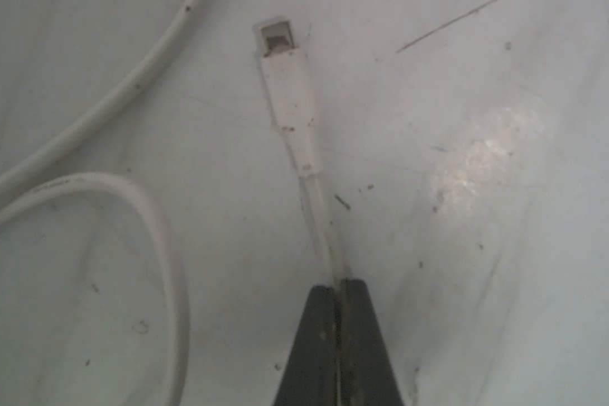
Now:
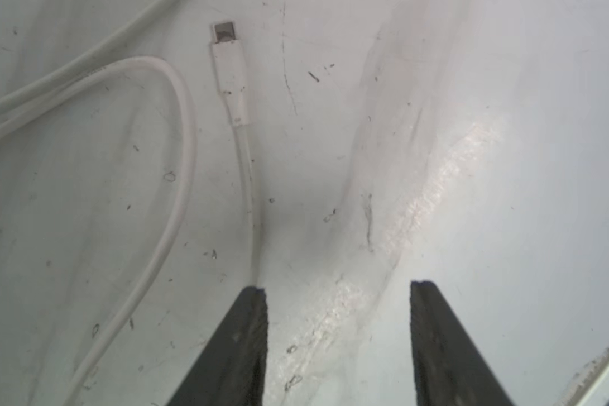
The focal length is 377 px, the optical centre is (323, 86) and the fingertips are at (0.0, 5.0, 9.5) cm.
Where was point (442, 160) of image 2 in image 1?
[526, 329]
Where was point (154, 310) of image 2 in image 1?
out of view
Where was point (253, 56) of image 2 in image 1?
[259, 169]
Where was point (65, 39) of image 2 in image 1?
out of view
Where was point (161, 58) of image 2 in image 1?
[121, 174]
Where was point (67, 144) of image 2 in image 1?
[5, 282]
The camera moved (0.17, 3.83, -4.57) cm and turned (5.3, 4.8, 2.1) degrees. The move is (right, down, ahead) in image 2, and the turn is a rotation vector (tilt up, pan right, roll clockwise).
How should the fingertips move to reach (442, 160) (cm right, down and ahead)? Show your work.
Match in image 1: (526, 329)
Lens distortion: small
With the camera's turn undone = (526, 329) rotated by (-5.3, -4.8, -2.1) degrees = (508, 362)
Shift in y = 362 - 160 = 202 px
Pixels from centre = 362 - 86 = 276 px
Depth = (focal length * move down - pixels from centre * move ahead) / shift = (377 * 3.83 - 276 * (-4.57)) / 202 = (1443.91 - (-1261.32)) / 202 = 2705.23 / 202 = 13.4 cm
Right of the camera = (x - centre x) * depth / focal length = (442 - 323) * 13.4 / 377 = 4.2 cm
Down from the camera = (y - centre y) * depth / focal length = (160 - 86) * 13.4 / 377 = 2.6 cm
From the fingertips = (right, down, depth) - fingertips = (4.2, 2.6, 13.4) - (0.0, 5.0, 9.5) = (4.2, -2.4, 3.9) cm
Would closing now pinch that exact spot? no
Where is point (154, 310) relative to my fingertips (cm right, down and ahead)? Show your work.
Match in image 1: out of view, so can't triangulate
Depth by eye ~ 13.2 cm
Right of the camera ~ -6.0 cm
Down from the camera ~ 7.4 cm
From the fingertips = (right, down, depth) - fingertips = (-6.0, 7.4, 13.2) - (0.0, 5.0, 9.5) = (-6.0, 2.4, 3.7) cm
Would closing now pinch that exact spot? no
